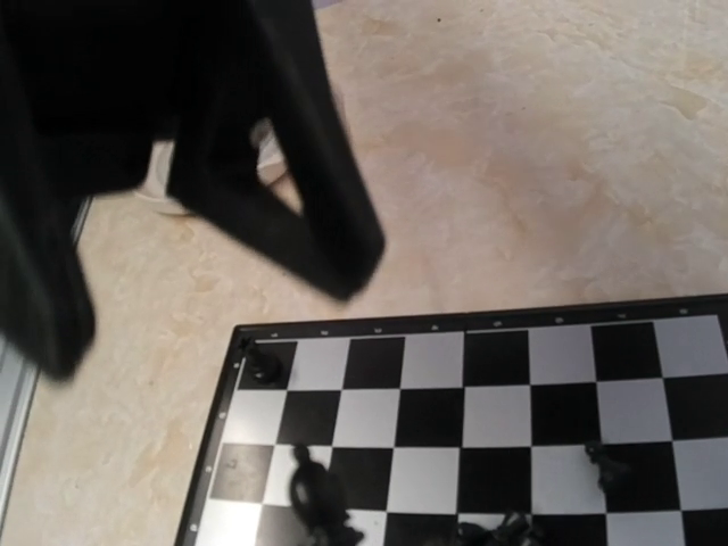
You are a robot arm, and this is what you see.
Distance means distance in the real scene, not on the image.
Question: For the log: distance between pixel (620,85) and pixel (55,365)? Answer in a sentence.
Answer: My estimate is 0.446 m.

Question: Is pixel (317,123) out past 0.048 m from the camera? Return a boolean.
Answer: true

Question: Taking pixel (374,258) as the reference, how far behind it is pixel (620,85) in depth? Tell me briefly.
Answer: Roughly 0.305 m.

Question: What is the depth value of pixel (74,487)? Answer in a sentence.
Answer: It's about 0.329 m away.

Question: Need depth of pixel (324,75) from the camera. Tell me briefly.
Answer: 0.116 m.

